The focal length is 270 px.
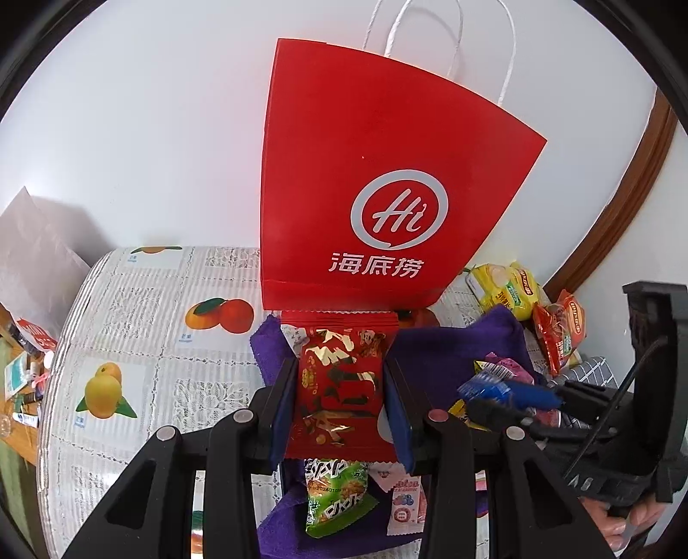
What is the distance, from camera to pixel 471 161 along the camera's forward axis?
166mm

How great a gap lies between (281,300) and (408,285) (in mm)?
144

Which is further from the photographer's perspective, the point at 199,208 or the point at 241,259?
the point at 241,259

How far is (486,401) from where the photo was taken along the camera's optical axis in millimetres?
144

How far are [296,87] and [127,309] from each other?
0.993 feet

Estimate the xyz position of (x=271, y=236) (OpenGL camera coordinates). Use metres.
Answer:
(-0.057, 0.053, -0.215)

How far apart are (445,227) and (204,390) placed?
0.902ft

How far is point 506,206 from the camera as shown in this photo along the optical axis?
8.14 inches

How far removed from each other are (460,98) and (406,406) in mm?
184

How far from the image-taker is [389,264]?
0.258 meters

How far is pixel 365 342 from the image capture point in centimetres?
11.0

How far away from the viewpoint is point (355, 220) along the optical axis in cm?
20.7

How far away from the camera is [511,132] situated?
0.142 metres

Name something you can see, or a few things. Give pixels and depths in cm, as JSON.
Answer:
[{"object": "table", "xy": [142, 310], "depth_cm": 25.5}, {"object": "red snack packet", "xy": [340, 379], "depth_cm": 10.1}, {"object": "red paper bag", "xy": [379, 172], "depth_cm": 17.2}]

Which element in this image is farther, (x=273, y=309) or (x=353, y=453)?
(x=273, y=309)

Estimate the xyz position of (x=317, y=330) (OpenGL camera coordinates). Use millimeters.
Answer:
(-10, -14, -115)

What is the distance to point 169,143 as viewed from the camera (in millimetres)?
216

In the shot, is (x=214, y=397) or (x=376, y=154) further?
(x=214, y=397)
